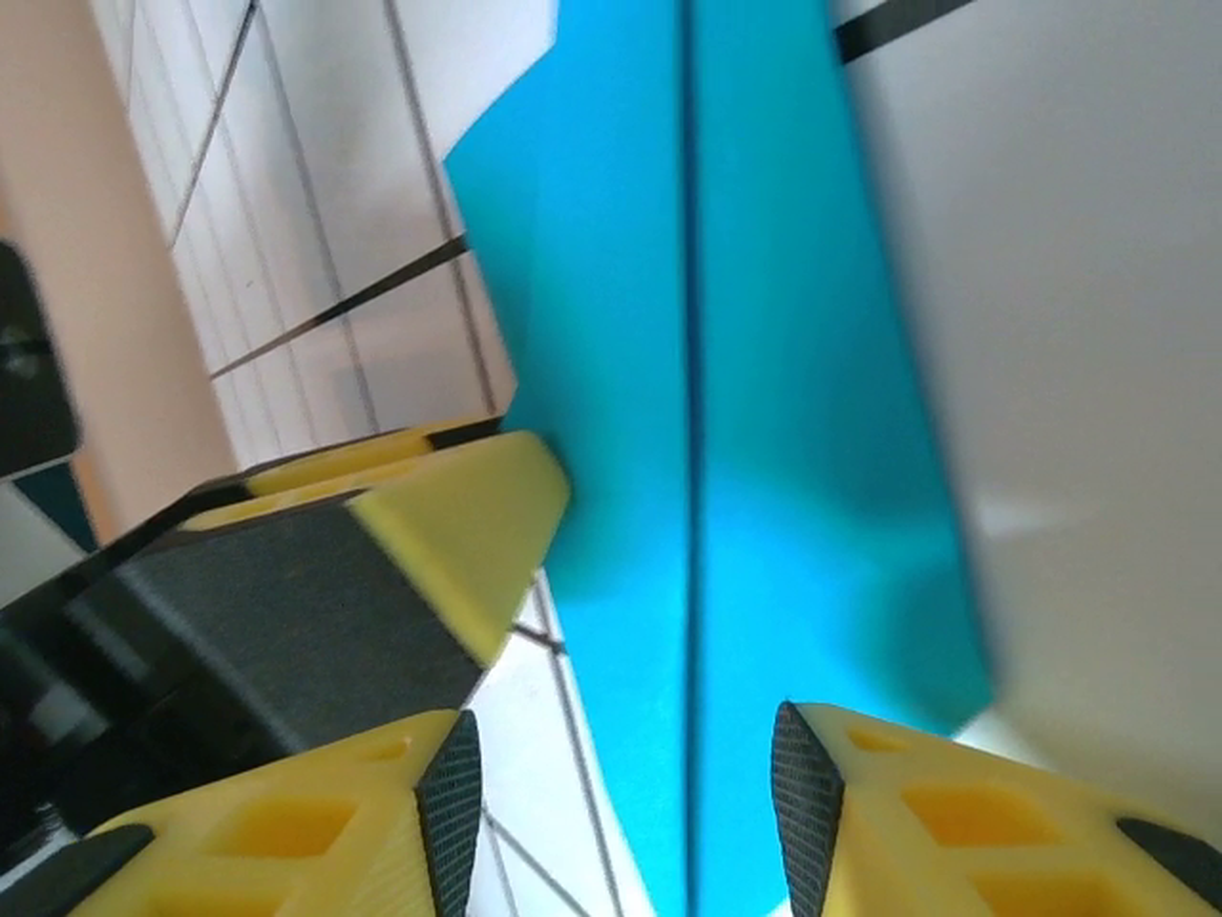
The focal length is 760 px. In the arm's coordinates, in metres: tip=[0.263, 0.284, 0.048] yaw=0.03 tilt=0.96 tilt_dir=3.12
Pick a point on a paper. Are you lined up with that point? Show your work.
Paper: pixel (764, 383)
Going straight down, the gripper lands at: (820, 641)
Error right in the picture ≈ -0.012 m
Error up in the picture ≈ 0.037 m
Picture right, in the arm's axes = (cos(yaw), sin(yaw)) = (cos(0.03), sin(0.03)) = (1.000, 0.030)
Picture up, in the arm's axes = (-sin(yaw), cos(yaw)) = (-0.030, 1.000)
Move = error right · picture right + error up · picture up = -0.012 · (1.000, 0.030) + 0.037 · (-0.030, 1.000) = (-0.013, 0.037) m
New position = tip + move = (0.263, 0.284) + (-0.013, 0.037) = (0.250, 0.321) m
Distance to move = √((-0.013)² + 0.037²) = 0.039 m
Lined up (within 0.02 m)? 0.039 ≥ 0.02, so no
